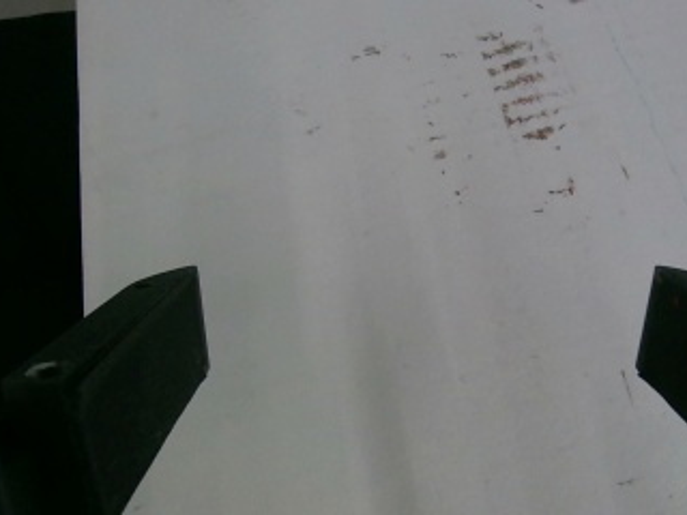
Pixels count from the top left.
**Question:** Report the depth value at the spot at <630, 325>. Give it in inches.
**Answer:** About 8.1in

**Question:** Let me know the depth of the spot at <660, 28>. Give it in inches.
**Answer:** About 9.9in

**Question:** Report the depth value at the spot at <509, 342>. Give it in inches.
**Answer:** About 8.2in

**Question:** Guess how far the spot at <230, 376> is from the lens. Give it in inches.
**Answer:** About 8.5in

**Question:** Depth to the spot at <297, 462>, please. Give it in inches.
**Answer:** About 7.9in

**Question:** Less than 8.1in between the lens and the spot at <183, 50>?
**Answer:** No

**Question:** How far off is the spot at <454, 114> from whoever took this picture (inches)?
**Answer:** About 9.6in

